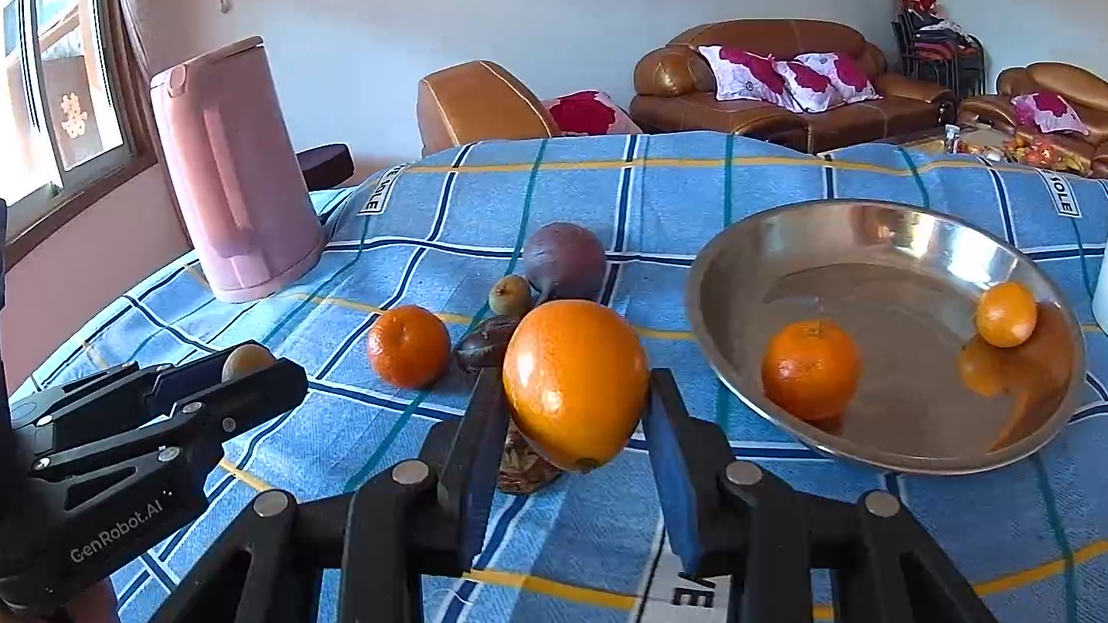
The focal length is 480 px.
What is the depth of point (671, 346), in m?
0.252
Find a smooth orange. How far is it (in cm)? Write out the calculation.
Location: (576, 363)
Edges: (537, 449), (612, 310)
Apparent size = √((612 − 537)² + (449 − 310)²) = 158 px
Real size ≈ 3.6 cm
Distance = focal length × real size ÷ apparent size = 480 × 3.6 ÷ 158 = 10.9 cm
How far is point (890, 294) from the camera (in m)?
0.253
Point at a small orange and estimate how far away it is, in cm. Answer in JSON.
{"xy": [409, 342], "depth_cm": 23.4}
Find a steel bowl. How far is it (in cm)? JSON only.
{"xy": [903, 276], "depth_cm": 26.3}
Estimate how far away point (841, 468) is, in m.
0.161
